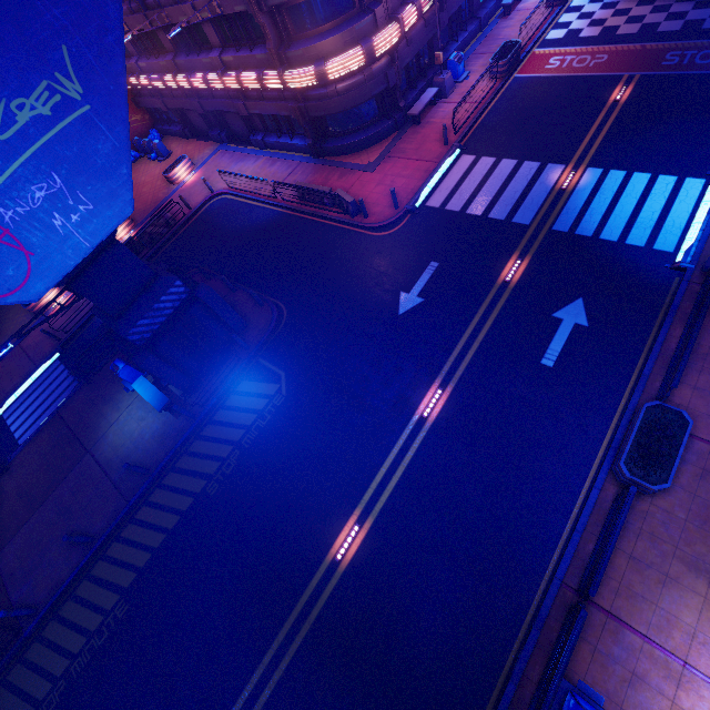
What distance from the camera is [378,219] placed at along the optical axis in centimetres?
1727

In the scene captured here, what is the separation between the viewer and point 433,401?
1207 cm

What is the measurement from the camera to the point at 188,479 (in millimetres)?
13523

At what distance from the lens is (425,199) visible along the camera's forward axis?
17250 mm

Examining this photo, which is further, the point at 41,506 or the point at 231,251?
the point at 231,251

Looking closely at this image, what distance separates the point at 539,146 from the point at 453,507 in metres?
16.6

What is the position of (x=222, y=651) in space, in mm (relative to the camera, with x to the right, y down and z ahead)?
(-3857, 8634, 10328)

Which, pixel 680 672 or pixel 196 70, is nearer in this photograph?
pixel 680 672

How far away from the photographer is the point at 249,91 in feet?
69.8

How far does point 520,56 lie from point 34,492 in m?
33.3

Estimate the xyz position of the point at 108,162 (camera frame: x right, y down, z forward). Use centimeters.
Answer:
(-575, -449, 827)

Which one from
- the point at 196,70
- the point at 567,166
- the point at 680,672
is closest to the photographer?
the point at 680,672

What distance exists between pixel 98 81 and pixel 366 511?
41.7 ft

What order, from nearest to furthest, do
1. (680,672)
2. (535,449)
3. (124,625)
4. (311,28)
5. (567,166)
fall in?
(680,672), (535,449), (124,625), (567,166), (311,28)

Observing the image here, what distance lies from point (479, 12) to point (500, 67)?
7.05 metres

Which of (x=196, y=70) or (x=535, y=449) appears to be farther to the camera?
(x=196, y=70)

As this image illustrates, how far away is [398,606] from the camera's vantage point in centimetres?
959

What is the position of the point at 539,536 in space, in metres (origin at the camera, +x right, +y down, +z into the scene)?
(4.90, 4.81, 9.41)

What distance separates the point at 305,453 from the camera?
12602mm

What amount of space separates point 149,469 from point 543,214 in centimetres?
1896

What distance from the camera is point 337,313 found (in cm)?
1536

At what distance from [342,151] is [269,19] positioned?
21.4 feet

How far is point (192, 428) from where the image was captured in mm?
14414
